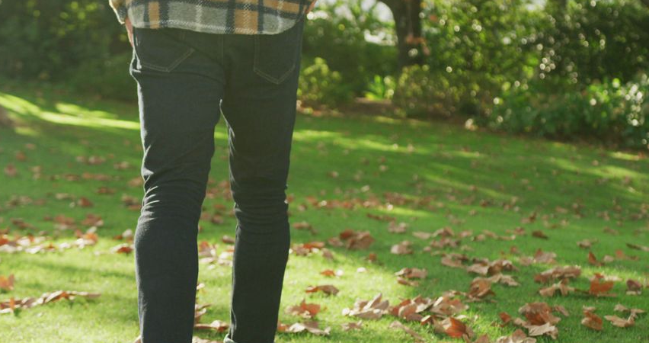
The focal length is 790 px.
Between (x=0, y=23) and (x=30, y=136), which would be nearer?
(x=30, y=136)

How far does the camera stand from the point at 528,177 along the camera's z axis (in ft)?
32.6

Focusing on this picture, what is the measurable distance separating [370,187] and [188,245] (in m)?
7.48

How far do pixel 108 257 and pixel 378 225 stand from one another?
238cm

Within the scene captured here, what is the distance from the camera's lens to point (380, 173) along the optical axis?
10199 mm

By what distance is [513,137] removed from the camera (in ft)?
46.7

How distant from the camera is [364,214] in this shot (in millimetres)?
7265

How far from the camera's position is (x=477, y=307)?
3514mm

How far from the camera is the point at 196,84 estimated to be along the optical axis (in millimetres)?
1923

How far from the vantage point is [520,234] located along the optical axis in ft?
20.1

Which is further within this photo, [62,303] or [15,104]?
[15,104]

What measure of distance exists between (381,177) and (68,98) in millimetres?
11071

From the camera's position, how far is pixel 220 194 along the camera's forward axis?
8.40 m

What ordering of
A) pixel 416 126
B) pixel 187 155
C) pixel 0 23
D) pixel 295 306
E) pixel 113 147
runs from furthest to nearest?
1. pixel 0 23
2. pixel 416 126
3. pixel 113 147
4. pixel 295 306
5. pixel 187 155

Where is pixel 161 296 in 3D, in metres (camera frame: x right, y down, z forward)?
(-0.38, 0.29, 1.84)

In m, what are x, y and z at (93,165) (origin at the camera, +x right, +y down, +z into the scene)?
(-2.89, -0.08, 9.98)

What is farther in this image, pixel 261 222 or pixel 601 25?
pixel 601 25

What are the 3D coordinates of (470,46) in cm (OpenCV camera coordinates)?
(324, -277, 1740)

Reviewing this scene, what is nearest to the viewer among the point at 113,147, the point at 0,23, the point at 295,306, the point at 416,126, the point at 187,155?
the point at 187,155

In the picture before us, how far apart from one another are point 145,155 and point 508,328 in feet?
6.02

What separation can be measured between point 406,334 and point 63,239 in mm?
3576

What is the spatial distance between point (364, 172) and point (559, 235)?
434cm

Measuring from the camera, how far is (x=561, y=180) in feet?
32.0
